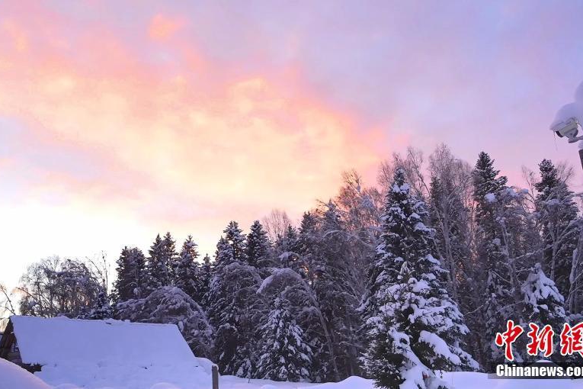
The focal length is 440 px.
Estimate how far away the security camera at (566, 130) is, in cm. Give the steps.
Edges: (553, 130), (578, 130)
Real size ≈ 28.3 cm
Apparent size = 578 − 553 = 25 px
Depth = focal length × real size / apparent size = 440 × 28.3 / 25 = 498.1 cm
